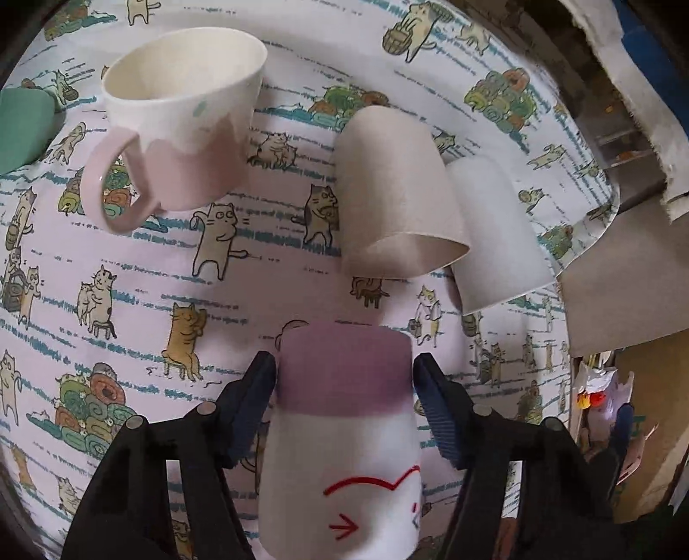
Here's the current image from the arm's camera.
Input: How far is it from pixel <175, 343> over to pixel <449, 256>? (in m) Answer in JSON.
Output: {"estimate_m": 0.174}
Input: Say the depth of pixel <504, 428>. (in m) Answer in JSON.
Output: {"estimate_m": 0.064}
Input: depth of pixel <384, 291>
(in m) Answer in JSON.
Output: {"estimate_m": 0.183}
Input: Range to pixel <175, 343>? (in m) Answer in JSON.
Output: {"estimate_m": 0.123}
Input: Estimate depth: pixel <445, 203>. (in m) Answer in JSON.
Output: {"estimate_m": 0.134}
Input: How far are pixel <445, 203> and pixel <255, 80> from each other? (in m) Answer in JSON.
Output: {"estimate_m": 0.115}
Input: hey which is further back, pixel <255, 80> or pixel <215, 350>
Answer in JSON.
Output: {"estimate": "pixel <215, 350>"}
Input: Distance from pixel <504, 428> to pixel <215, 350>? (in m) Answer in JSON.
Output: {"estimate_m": 0.140}
